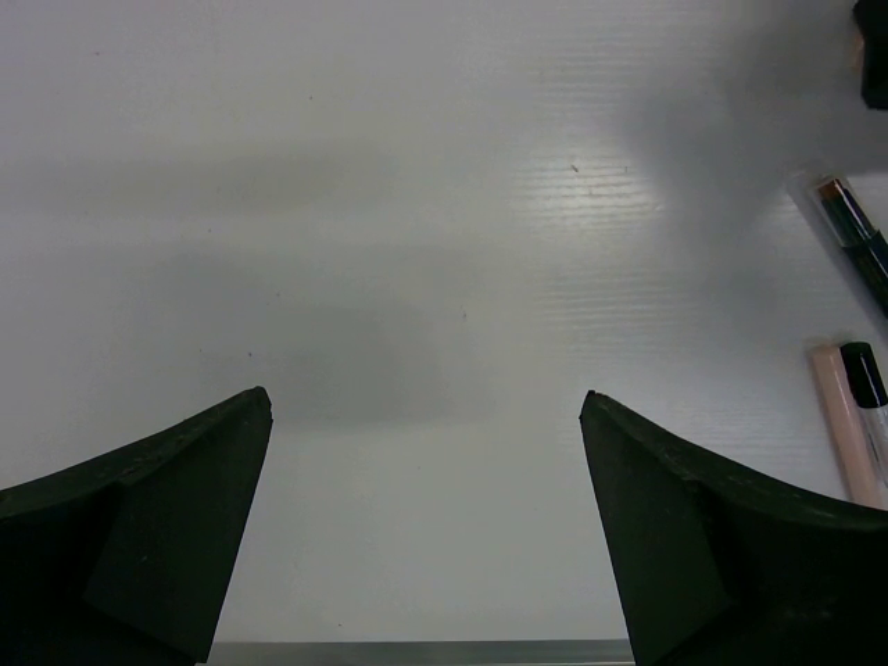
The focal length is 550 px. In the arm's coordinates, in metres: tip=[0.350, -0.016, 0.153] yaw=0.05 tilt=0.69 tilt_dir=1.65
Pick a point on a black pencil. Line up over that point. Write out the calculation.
Black pencil: pixel (858, 239)
Where the gripper would land: (441, 320)
Gap right in the image: about 0.208 m
Gap up in the image: about 0.042 m
Image right, in the arm's axes = (cos(yaw), sin(yaw)) = (cos(0.05), sin(0.05)) = (0.999, 0.050)
Image up, in the arm's axes = (-sin(yaw), cos(yaw)) = (-0.050, 0.999)
Move = gap right * image right + gap up * image up = 0.208 * (0.999, 0.050) + 0.042 * (-0.050, 0.999) = (0.206, 0.052) m
New position = tip + move = (0.350, -0.016) + (0.206, 0.052) = (0.556, 0.036) m
Distance to move = sqrt(0.206^2 + 0.052^2) = 0.212 m
Lined up before moving (within 0.02 m)? 0.212 >= 0.02, so no
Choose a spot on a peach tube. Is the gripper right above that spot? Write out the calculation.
Peach tube: pixel (841, 441)
Where the gripper would land: (441, 320)
Gap right in the image: about 0.223 m
Gap up in the image: about -0.070 m
Image right, in the arm's axes = (cos(yaw), sin(yaw)) = (cos(0.05), sin(0.05)) = (0.999, 0.050)
Image up, in the arm's axes = (-sin(yaw), cos(yaw)) = (-0.050, 0.999)
Move = gap right * image right + gap up * image up = 0.223 * (0.999, 0.050) + (-0.070) * (-0.050, 0.999) = (0.226, -0.059) m
New position = tip + move = (0.350, -0.016) + (0.226, -0.059) = (0.576, -0.075) m
Distance to move = sqrt(0.226^2 + (-0.059)^2) = 0.234 m
Lined up (within 0.02 m)? 0.234 >= 0.02, so no
